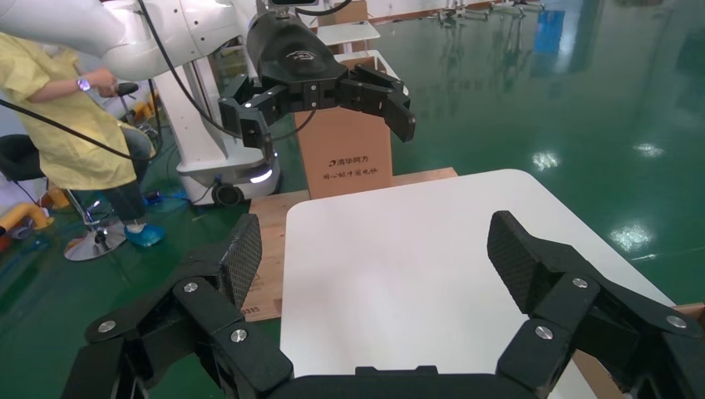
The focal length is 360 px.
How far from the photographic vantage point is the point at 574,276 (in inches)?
3.94

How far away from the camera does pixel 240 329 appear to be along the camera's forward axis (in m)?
0.083

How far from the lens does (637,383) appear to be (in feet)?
0.295

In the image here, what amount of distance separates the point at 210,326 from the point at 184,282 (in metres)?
0.021

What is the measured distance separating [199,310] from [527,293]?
10.1 cm

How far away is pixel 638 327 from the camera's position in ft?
0.291

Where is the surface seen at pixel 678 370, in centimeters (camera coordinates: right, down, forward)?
(6.8, 3.5, 7.6)

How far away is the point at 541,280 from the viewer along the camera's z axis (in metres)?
0.113

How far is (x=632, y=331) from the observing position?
9.0 centimetres

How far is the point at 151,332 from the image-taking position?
3.50 inches

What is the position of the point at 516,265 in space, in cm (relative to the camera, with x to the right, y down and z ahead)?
(5.7, 2.2, 12.7)

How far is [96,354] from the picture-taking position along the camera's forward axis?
0.254ft

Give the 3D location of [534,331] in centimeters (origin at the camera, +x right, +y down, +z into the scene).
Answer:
(4.0, 2.8, 8.0)

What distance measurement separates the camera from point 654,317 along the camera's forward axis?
87mm
